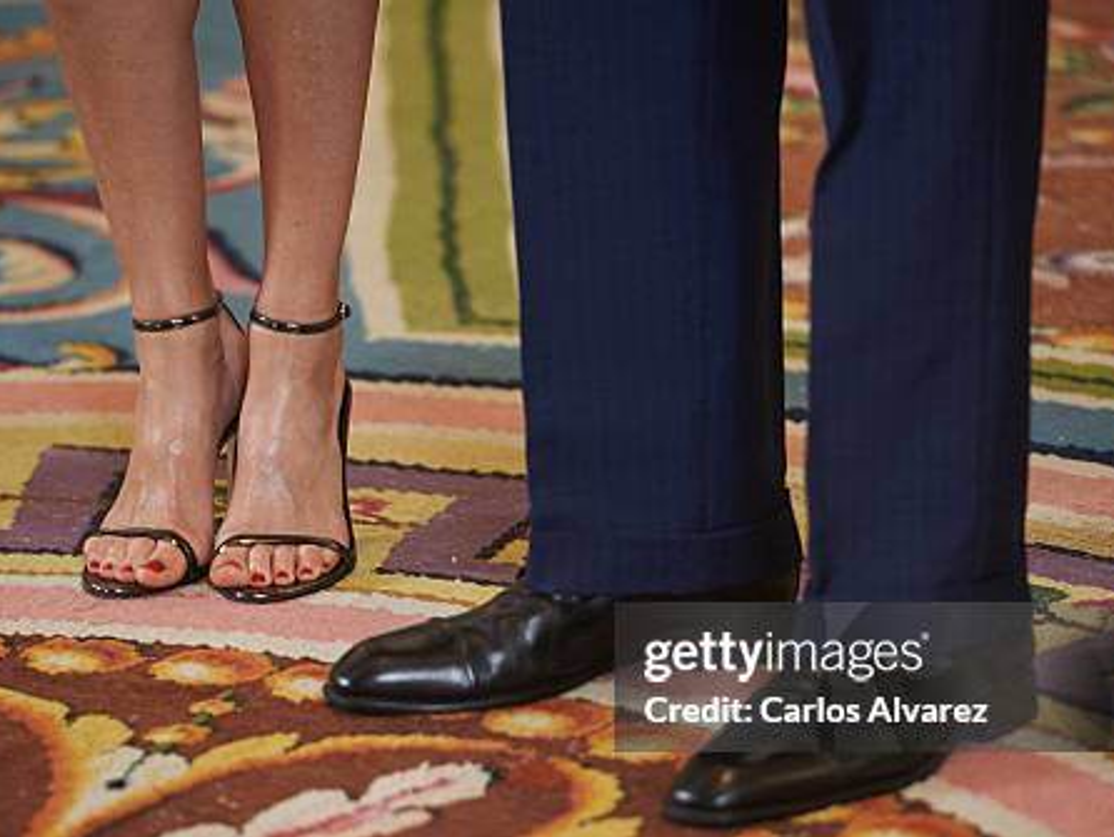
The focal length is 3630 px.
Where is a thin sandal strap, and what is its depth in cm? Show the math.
Pixel: (285, 540)
Edges: (223, 538), (353, 548)
Apparent span = √((353 − 223)² + (548 − 538)²) = 130 px
Physical span ≈ 8.7 cm
Depth = focal length × physical span / apparent span = 3630 × 8.7 / 130 = 242.9 cm
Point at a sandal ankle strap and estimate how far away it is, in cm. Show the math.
Pixel: (298, 326)
Edges: (251, 323), (348, 316)
Apparent span = √((348 − 251)² + (323 − 316)²) = 97 px
Physical span ≈ 6.6 cm
Depth = focal length × physical span / apparent span = 3630 × 6.6 / 97 = 247.0 cm
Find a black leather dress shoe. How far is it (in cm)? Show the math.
Pixel: (495, 653)
Edges: (325, 693), (795, 583)
Apparent span = √((795 − 325)² + (693 − 583)²) = 483 px
Physical span ≈ 29.4 cm
Depth = focal length × physical span / apparent span = 3630 × 29.4 / 483 = 221.0 cm
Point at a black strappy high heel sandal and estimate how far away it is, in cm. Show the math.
Pixel: (158, 533)
Edges: (133, 595), (218, 293)
Apparent span = √((218 − 133)² + (595 − 293)²) = 314 px
Physical span ≈ 20.7 cm
Depth = focal length × physical span / apparent span = 3630 × 20.7 / 314 = 239.3 cm
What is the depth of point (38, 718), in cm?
220.5
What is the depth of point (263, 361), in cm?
245.7
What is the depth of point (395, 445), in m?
2.68
